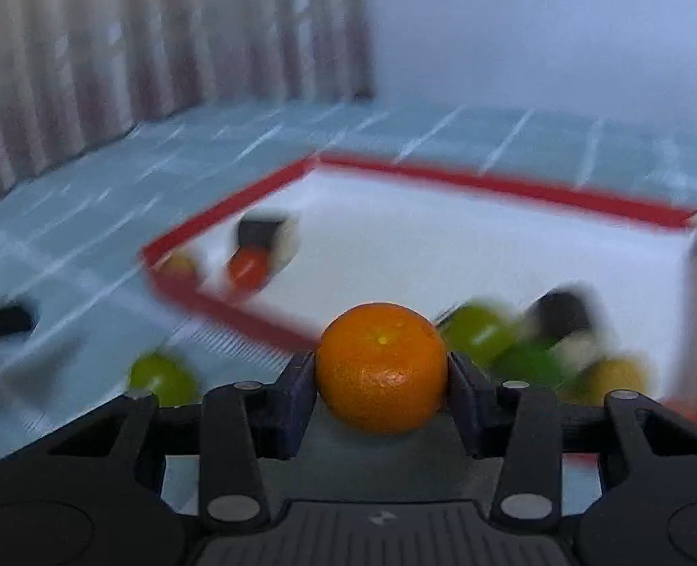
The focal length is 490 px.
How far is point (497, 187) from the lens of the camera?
1.106ft

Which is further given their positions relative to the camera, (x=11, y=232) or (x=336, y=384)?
(x=11, y=232)

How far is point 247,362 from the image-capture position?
0.25m

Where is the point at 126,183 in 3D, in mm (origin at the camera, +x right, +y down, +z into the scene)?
(-248, -105, 509)

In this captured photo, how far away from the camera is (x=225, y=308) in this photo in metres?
0.25

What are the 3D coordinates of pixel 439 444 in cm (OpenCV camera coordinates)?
(3.7, 6.7, 19.7)

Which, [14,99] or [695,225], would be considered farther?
[14,99]

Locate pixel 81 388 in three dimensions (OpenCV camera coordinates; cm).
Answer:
(-14.8, 6.0, 24.4)

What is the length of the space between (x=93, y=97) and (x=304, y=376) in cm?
107.7

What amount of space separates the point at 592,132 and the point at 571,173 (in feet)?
0.47

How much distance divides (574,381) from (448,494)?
2.63 inches

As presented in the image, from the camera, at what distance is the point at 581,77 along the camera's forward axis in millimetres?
936

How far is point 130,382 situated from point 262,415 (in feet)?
0.46

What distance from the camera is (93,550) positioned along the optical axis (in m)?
0.05

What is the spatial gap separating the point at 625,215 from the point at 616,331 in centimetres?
9.8

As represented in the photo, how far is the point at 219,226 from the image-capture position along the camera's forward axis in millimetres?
349

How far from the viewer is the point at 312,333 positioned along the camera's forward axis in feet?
0.71

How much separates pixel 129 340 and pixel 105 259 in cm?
12.1

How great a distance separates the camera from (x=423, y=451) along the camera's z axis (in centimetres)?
19.6

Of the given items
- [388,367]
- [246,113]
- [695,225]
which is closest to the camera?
[388,367]

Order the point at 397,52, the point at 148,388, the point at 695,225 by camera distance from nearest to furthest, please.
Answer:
1. the point at 148,388
2. the point at 695,225
3. the point at 397,52

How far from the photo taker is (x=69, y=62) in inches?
34.99
